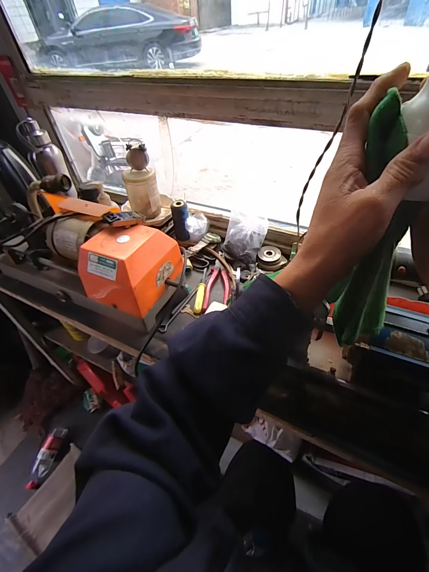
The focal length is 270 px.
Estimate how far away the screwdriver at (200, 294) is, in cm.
63.0
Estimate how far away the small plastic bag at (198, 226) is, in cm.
74.4
